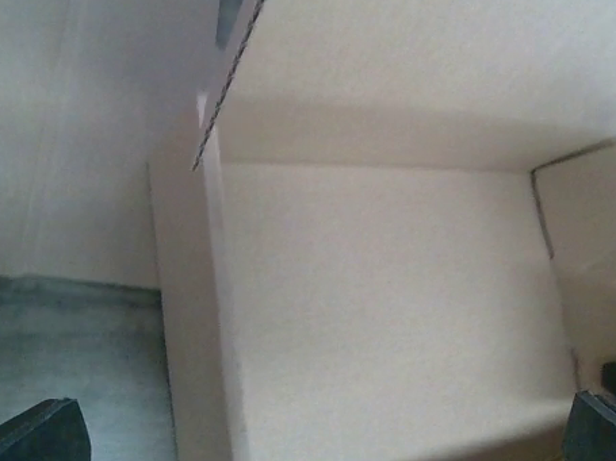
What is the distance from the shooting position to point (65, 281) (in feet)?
0.646

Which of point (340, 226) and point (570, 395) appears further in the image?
point (570, 395)

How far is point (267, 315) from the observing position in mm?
235

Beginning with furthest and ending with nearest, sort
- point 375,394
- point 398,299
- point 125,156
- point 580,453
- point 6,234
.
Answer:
1. point 398,299
2. point 375,394
3. point 125,156
4. point 6,234
5. point 580,453

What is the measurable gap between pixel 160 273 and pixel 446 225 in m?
0.168

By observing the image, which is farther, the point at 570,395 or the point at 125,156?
the point at 570,395

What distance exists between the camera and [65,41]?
216 mm

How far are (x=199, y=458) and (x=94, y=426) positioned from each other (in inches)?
1.70

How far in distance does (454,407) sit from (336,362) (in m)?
0.076

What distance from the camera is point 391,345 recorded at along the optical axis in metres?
0.264

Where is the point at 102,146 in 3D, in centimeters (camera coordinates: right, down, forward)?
(-8.1, -3.3, 21.0)

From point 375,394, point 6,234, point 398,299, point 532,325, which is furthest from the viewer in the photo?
point 532,325

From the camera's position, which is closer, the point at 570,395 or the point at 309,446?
the point at 309,446

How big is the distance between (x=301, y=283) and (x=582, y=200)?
7.77 inches

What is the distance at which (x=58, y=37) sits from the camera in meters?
0.215

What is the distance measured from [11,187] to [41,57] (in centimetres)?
5.5

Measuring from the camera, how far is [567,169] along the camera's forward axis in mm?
333

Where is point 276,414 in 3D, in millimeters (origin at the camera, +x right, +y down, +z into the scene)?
(-13, 79, 227)

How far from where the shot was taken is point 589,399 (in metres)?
0.088

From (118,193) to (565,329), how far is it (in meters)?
0.285

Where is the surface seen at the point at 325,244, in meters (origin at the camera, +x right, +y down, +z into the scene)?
(0.009, 0.007, 0.258)

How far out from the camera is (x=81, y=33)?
220mm

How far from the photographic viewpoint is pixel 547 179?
34.5cm
